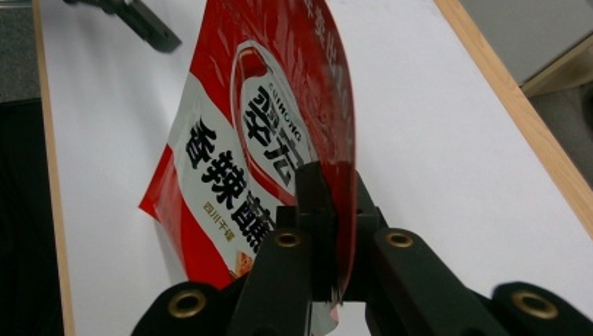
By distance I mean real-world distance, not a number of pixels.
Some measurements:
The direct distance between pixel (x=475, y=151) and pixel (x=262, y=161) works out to 0.313 meters.
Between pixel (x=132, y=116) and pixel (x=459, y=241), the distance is 0.327 meters.
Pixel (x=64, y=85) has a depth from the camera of 0.274 meters.
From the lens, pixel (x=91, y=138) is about 0.260 meters away.
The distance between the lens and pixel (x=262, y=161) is 0.148 meters.
